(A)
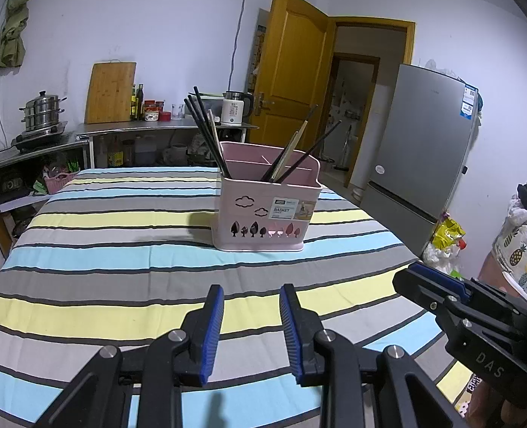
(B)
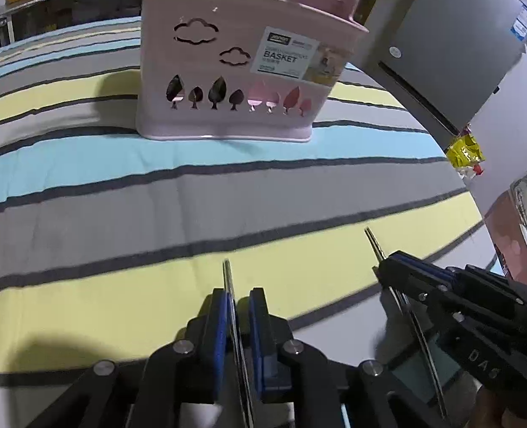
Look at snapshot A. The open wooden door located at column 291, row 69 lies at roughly 1.635 meters from the camera.
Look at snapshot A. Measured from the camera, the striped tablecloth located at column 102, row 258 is 0.255 meters away.
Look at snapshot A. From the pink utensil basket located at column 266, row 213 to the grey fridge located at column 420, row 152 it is 1.125 meters.
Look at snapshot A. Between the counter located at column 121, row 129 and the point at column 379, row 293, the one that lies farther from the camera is the counter located at column 121, row 129.
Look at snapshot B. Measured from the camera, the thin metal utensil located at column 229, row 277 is 0.129 meters away.
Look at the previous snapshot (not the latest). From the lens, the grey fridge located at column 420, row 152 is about 1.004 meters away.
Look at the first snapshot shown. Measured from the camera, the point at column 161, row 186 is 0.482 meters away.
